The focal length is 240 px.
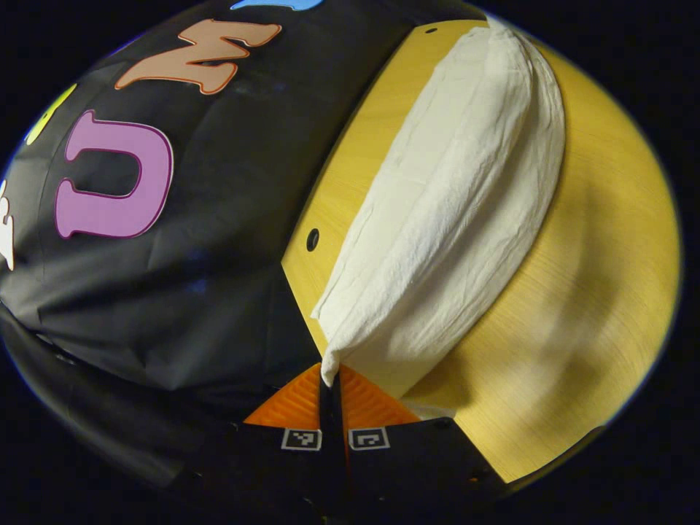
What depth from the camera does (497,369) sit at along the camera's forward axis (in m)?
0.151

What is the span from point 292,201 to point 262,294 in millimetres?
304

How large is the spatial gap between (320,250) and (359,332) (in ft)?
1.110

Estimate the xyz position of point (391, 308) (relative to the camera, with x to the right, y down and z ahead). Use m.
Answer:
(0.026, 0.032, 0.139)

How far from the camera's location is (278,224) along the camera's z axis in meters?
0.575

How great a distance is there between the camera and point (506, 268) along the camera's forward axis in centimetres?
15.3

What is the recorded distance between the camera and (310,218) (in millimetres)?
542

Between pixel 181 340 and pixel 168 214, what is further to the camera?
pixel 181 340

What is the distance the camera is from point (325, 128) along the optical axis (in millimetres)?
493

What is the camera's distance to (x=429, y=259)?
135mm

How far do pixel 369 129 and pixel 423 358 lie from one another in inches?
19.04

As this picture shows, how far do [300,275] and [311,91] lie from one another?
0.506 metres

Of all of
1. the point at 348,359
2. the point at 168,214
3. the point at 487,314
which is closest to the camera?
the point at 348,359

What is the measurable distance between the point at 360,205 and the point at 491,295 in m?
0.284

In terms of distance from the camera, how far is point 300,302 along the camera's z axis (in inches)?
18.86

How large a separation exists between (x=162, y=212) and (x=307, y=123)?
0.403m

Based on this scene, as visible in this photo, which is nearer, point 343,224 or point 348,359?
point 348,359

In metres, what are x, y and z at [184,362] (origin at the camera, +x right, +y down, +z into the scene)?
(-0.474, 0.333, 0.494)

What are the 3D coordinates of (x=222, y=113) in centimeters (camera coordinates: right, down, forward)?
(-25.0, -35.0, 32.8)

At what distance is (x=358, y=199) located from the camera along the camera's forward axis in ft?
1.310

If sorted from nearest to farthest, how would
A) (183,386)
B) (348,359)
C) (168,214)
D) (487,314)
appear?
(348,359) < (487,314) < (168,214) < (183,386)

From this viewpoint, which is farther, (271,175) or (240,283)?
(240,283)

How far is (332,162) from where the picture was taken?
1.720 ft
